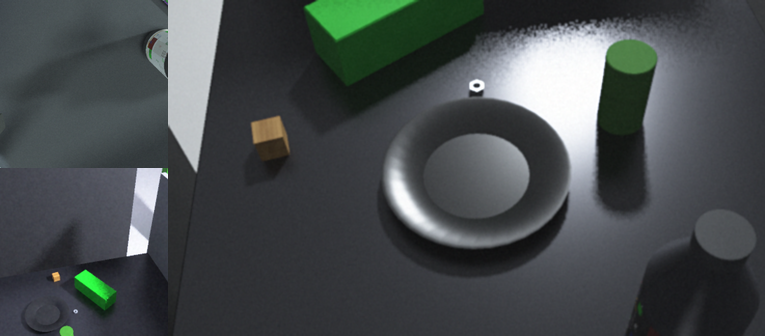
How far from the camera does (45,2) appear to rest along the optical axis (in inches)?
9.66

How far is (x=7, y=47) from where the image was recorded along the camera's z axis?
0.267 metres

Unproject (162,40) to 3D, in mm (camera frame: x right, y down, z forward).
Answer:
(82, -46, 200)

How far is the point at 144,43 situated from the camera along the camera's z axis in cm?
25.3

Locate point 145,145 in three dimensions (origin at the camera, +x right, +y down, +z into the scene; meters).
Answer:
(0.099, 0.099, 0.313)

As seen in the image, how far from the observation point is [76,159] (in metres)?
0.328

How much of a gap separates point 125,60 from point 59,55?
8.9 cm

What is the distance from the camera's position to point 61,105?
29.4cm

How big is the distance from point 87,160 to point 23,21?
23.1 cm

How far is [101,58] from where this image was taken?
0.265 m

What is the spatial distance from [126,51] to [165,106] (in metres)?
0.105

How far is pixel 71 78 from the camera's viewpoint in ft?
0.911

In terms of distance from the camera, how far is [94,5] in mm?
242

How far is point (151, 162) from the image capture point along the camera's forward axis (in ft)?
1.065

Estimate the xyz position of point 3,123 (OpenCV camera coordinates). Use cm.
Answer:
(-5.0, 2.5, 13.2)
